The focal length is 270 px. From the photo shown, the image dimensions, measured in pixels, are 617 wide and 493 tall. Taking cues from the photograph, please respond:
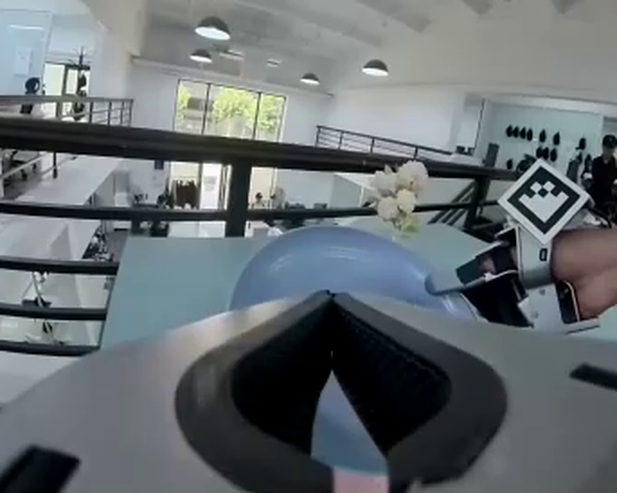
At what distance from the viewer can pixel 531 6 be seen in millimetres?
2298

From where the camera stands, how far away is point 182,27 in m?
4.68

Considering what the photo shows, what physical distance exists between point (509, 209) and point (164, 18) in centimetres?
744.3

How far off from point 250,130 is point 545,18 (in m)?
6.55

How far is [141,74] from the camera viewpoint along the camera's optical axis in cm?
507.7

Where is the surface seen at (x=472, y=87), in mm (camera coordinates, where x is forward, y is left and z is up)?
(3787, -2982, 2693)

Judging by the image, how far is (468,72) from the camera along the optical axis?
3739 millimetres

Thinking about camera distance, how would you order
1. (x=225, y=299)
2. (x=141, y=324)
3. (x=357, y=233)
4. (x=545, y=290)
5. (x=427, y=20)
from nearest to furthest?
1. (x=545, y=290)
2. (x=357, y=233)
3. (x=141, y=324)
4. (x=225, y=299)
5. (x=427, y=20)

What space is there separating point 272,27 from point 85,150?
6306mm

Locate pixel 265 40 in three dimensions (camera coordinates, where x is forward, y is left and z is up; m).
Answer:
(5.168, 1.123, 4.795)

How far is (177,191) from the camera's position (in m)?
6.35

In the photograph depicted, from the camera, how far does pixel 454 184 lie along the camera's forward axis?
333.2cm

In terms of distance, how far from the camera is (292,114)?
620.5 centimetres

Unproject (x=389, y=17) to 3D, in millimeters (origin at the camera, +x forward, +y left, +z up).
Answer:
(3767, -1547, 4248)

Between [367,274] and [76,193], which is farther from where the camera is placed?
[76,193]

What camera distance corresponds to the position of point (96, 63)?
3091 mm

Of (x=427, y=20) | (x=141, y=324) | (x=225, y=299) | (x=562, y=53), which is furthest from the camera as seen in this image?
(x=427, y=20)

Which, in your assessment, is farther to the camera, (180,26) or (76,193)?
(180,26)

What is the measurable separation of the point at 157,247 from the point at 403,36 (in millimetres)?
6329

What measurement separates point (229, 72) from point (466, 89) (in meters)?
5.49

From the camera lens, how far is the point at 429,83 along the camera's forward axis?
4.41 meters

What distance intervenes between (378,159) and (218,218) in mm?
619

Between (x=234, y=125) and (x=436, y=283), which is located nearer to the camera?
(x=436, y=283)
